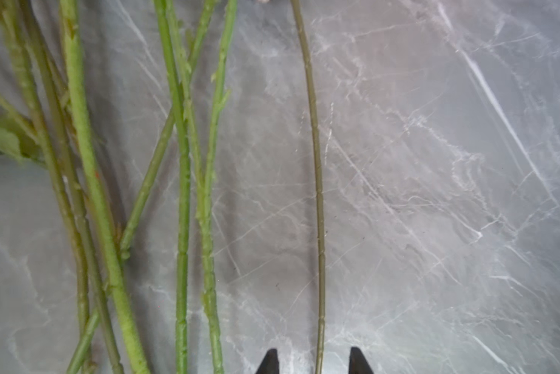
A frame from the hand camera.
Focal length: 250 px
Sorting the knobbly green flower stem seen at <15, 38> and the smooth green stem seen at <184, 211> by pixel x in ascending order, which comes first, the smooth green stem seen at <184, 211> or the knobbly green flower stem seen at <15, 38>?
Answer: the knobbly green flower stem
One person says the smooth green stem seen at <184, 211> is left of the knobbly green flower stem seen at <15, 38> in the camera view; another says right. Which word did the correct person use: left or right?
Answer: right
Which has less clearance from the photo's top edge, the knobbly green flower stem seen at <15, 38> or the smooth green stem seen at <184, 211>?
Answer: the knobbly green flower stem
